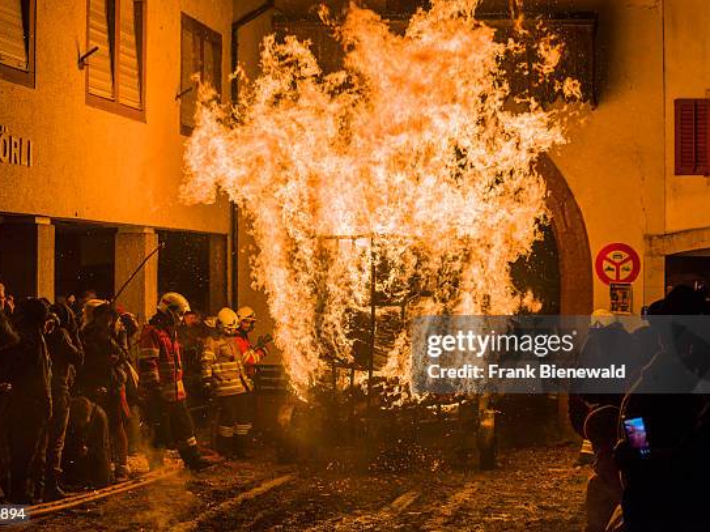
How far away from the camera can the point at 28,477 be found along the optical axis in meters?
11.0

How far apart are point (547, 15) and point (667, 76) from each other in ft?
7.67

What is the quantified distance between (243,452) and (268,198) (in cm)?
679

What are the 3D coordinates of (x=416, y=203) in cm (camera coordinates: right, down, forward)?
(98, -101, 1890)

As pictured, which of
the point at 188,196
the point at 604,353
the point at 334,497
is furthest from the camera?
the point at 188,196

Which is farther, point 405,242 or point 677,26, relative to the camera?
point 677,26

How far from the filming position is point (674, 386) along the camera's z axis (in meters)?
5.57

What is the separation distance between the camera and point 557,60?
19.8m

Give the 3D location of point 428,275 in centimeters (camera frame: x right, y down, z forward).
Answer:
(106, 13, 1712)

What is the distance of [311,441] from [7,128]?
5047mm

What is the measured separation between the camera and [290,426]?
1398cm

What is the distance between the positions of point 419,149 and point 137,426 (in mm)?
7600

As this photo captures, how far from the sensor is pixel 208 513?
10.8 metres

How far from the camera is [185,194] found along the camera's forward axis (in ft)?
61.9

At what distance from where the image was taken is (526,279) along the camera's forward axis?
2181 centimetres

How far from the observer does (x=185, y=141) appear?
18.8 m

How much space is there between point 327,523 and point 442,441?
4.58 metres

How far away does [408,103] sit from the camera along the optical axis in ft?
62.6

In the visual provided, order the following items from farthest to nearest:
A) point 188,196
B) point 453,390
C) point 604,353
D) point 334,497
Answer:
point 188,196 → point 453,390 → point 334,497 → point 604,353

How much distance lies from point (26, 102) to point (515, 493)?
710 centimetres

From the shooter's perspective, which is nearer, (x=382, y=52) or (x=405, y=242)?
(x=405, y=242)

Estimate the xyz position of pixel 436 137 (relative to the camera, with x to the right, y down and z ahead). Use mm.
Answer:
(1355, -2142, 19736)

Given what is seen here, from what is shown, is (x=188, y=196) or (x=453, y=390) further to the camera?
(x=188, y=196)
